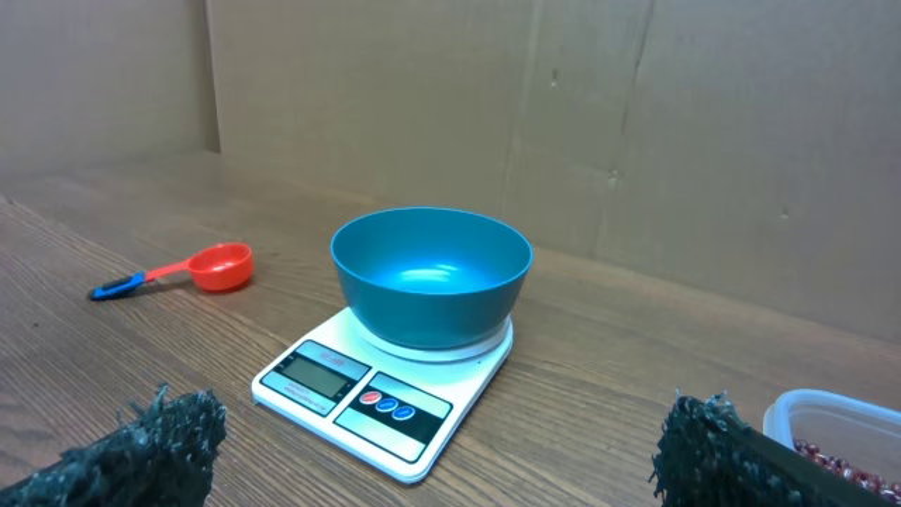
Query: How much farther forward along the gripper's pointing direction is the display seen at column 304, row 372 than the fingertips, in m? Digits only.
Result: 0.208
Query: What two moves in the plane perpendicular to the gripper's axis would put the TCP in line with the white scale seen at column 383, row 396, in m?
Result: 0.047 left and 0.163 down
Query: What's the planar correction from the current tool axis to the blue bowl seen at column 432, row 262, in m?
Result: 0.016 left and 0.130 down
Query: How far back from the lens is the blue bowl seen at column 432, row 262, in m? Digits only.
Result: 0.461
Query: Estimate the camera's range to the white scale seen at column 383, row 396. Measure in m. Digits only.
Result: 0.333
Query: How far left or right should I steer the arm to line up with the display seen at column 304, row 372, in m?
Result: 0.111 left
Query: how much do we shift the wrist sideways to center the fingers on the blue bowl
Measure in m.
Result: 0.016 left
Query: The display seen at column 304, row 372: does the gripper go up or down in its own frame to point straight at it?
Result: down
